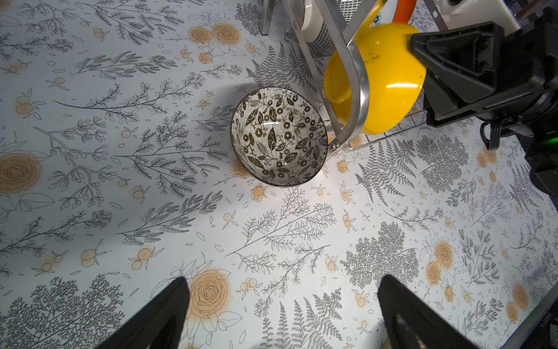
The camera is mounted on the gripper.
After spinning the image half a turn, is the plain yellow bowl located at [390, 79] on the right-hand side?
no
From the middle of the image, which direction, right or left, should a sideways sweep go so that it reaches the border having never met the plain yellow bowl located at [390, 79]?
left
